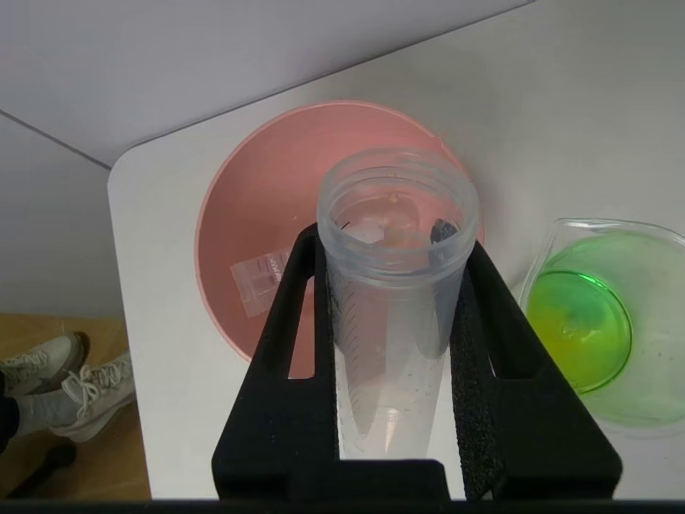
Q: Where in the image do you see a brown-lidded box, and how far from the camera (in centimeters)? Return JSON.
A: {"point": null, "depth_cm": null}
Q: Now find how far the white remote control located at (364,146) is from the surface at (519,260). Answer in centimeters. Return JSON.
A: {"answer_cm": null}
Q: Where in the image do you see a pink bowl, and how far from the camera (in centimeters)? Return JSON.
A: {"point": [264, 200], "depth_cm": 28.3}
